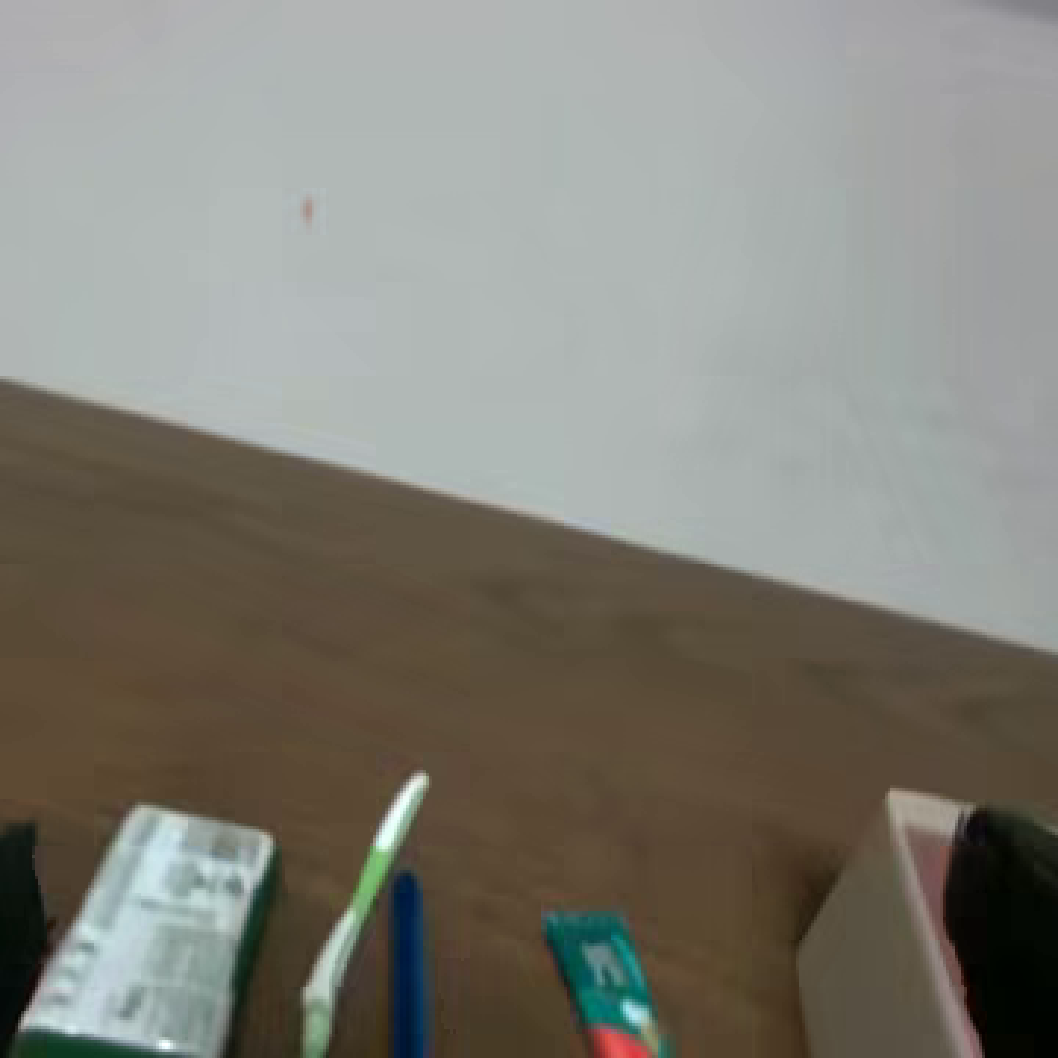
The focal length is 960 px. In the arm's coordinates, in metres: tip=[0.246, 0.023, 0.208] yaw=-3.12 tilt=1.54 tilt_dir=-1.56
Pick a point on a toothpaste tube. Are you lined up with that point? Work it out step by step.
Toothpaste tube: pixel (592, 944)
Going straight down, the gripper lands: below the picture
Offset right in the picture ≈ 0.096 m
Offset up in the picture ≈ 0.171 m
Picture right, in the arm's axes = (cos(yaw), sin(yaw)) = (cos(-3.12), sin(-3.12)) = (-1.000, -0.022)
Picture up, in the arm's axes = (-sin(yaw), cos(yaw)) = (0.022, -1.000)
Move = offset right × picture right + offset up × picture up = 0.096 × (-1.000, -0.022) + 0.171 × (0.022, -1.000) = (-0.092, -0.173) m
Goal = tip + move = (0.246, 0.023) + (-0.092, -0.173) = (0.154, -0.150) m
Distance to move = √((-0.092)² + (-0.173)²) = 0.196 m
Lined up (within 0.02 m)? 0.196 ≥ 0.02, so no
